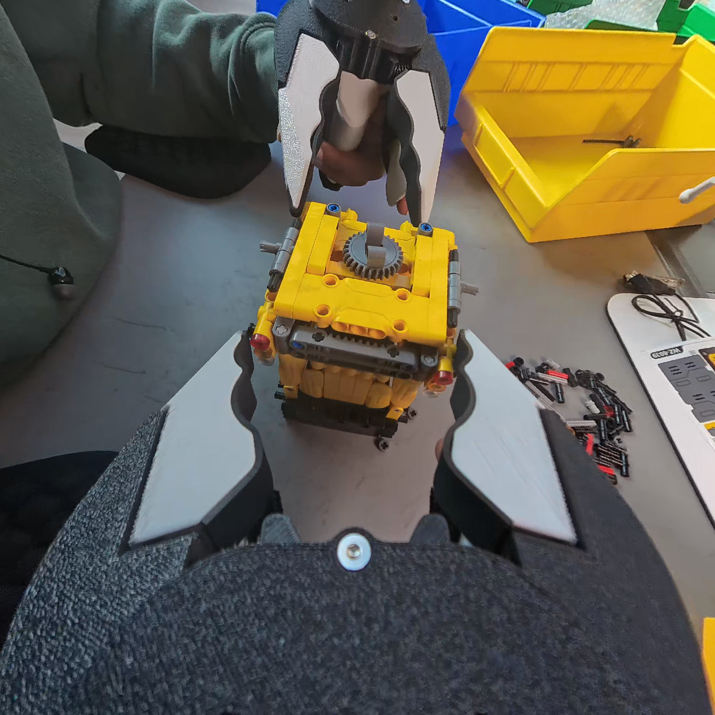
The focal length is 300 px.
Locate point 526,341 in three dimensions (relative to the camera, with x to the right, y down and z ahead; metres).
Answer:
(0.145, -0.014, 0.257)

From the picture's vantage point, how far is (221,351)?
112 millimetres

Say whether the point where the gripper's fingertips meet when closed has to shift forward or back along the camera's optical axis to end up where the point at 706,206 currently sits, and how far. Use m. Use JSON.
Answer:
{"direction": "forward", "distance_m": 0.180}

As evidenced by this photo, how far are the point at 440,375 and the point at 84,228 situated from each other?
274 millimetres

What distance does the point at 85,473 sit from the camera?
15.8 centimetres

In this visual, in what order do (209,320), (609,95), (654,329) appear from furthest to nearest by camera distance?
(609,95) → (654,329) → (209,320)

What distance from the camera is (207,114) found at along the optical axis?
0.936ft

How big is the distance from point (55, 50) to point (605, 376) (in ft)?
1.730

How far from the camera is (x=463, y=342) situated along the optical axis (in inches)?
4.80

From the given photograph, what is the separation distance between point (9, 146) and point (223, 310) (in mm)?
146

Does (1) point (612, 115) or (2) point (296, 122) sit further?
(1) point (612, 115)

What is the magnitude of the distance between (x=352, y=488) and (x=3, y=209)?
0.262 metres

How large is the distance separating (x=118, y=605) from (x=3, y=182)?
25.2 cm

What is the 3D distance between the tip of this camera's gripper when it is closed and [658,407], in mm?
256

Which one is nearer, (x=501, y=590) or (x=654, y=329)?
(x=501, y=590)

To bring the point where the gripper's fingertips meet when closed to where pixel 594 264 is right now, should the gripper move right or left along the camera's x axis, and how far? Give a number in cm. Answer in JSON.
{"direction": "right", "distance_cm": 25.0}

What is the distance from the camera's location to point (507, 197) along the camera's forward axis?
1.076 ft

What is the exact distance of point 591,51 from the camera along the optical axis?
0.345m

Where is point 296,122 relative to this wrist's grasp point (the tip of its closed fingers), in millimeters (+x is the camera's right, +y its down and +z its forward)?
(-32, -107, 3)

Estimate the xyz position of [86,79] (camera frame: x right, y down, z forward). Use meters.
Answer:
(-0.245, -0.251, 0.270)

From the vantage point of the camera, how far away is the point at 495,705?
3.7 cm

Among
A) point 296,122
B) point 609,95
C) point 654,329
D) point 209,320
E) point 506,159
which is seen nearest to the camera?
point 296,122

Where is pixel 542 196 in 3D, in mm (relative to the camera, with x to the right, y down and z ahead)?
(169, -147, 274)

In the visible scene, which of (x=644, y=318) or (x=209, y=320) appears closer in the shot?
(x=209, y=320)

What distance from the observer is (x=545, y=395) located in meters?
0.230

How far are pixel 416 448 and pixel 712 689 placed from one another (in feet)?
0.589

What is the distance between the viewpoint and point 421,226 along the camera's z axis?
0.153m
